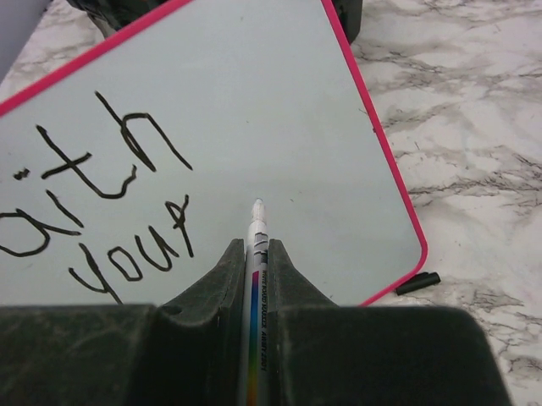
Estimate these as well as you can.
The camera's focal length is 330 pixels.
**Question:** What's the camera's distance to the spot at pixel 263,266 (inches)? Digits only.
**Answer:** 5.1

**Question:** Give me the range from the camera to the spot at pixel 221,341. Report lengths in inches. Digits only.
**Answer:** 2.8

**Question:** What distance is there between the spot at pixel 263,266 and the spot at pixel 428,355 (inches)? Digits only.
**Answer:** 3.9

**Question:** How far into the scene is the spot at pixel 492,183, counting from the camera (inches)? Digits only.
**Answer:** 13.3

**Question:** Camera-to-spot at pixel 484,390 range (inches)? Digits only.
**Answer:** 1.2

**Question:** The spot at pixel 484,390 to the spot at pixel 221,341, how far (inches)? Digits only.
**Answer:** 2.1

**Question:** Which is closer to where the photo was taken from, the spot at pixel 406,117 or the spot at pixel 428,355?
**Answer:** spot at pixel 428,355

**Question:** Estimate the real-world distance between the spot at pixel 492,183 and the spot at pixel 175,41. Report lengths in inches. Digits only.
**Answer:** 12.8

